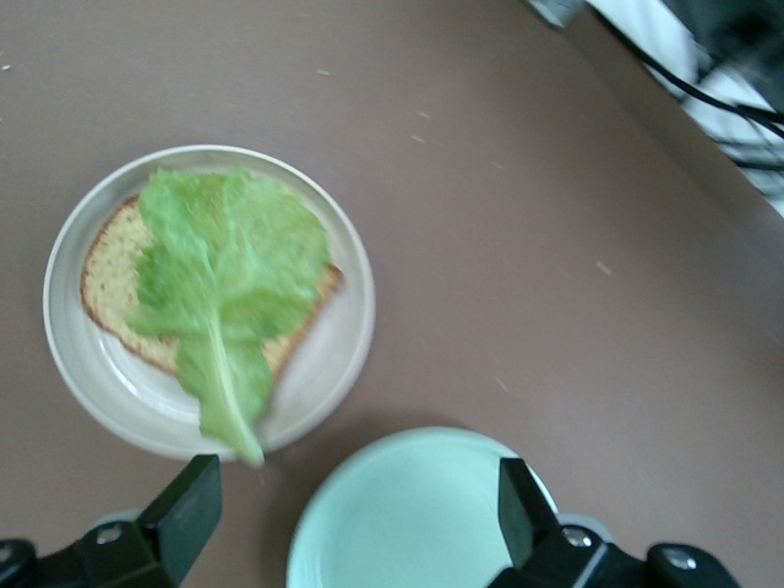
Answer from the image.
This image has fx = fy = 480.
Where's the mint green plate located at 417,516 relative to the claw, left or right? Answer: Right, judging by the image.
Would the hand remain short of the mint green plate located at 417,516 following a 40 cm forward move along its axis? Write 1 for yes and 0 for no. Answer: 0
